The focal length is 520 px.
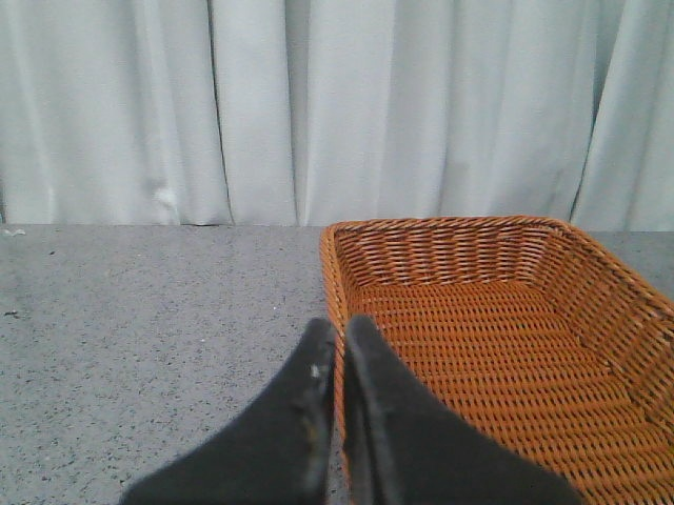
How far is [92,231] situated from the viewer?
62.2cm

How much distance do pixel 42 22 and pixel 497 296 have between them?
537mm

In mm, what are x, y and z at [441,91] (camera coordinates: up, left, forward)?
(161, -119, 596)

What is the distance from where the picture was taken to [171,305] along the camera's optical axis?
0.474 metres

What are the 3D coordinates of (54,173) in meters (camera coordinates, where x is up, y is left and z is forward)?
(0.069, 0.334, 0.616)

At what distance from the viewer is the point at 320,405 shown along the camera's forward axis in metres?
0.075

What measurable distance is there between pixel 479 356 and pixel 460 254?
0.129 metres

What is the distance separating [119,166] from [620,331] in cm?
54.0

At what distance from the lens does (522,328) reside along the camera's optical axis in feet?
1.398

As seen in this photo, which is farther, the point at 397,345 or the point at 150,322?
the point at 150,322

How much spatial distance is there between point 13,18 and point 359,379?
62.4 centimetres

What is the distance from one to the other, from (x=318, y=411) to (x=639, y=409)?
1.139 feet

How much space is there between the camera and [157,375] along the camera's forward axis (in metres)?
0.386

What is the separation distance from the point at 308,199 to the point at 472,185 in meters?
0.207

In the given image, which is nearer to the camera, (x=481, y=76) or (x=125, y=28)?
(x=125, y=28)

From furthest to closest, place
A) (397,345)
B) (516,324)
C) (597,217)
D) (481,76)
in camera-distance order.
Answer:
(597,217) > (481,76) > (516,324) > (397,345)

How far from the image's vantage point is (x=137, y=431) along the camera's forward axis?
1.097 feet

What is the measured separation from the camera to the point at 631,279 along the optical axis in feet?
1.293

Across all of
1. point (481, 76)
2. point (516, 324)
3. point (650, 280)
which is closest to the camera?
point (516, 324)

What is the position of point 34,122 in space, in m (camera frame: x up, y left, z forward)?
(0.123, 0.342, 0.591)

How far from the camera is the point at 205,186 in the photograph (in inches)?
24.44

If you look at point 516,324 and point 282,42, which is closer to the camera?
point 516,324

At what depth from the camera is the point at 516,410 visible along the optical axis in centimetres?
34.0
